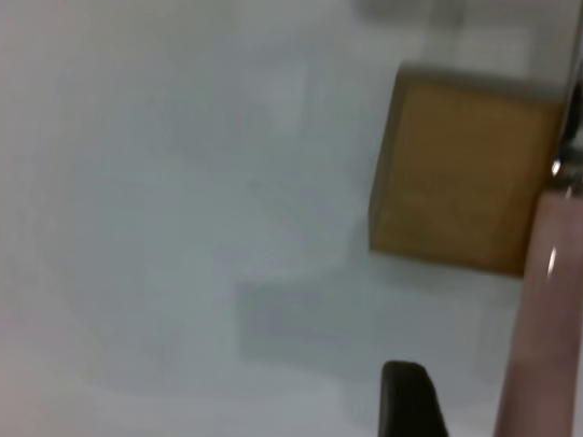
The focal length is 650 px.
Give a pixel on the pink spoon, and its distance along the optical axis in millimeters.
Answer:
(552,289), 125 millimeters

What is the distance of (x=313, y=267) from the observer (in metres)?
0.163

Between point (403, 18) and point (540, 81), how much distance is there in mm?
33

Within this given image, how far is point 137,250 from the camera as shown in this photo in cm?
16.7

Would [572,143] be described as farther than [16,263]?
No

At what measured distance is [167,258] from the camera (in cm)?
16.6

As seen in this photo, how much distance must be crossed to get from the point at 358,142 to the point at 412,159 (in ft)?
0.069

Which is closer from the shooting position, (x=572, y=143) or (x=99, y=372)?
(x=572, y=143)

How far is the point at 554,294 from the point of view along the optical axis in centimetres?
12.5

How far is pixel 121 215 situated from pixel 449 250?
0.265 feet

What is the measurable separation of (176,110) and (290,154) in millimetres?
29

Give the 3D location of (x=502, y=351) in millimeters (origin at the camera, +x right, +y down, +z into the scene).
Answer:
(53, 33, 166)

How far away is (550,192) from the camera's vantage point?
0.130 metres

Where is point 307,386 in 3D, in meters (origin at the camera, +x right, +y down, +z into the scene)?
(0.004, 0.045, 0.173)

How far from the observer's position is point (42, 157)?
0.530 feet

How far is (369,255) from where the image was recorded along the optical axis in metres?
0.162

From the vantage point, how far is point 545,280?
12.6cm

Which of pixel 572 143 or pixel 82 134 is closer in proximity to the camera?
pixel 572 143
